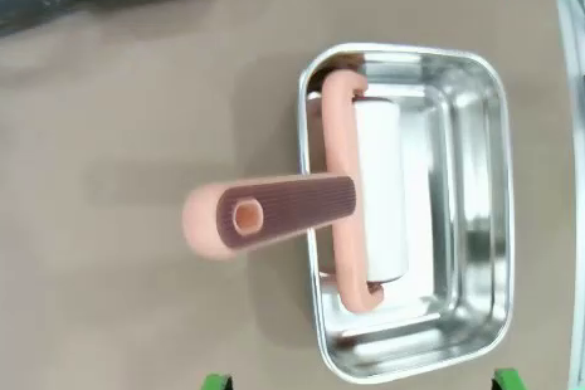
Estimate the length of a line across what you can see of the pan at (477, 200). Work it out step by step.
Real span ≈ 18.7 cm
Opposite edges: (399, 45), (416, 374)
Apparent span = sqrt((416 - 399)^2 + (374 - 45)^2) = 329 px
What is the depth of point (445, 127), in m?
0.304
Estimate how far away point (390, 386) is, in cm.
32.5
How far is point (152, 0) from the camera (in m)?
0.233
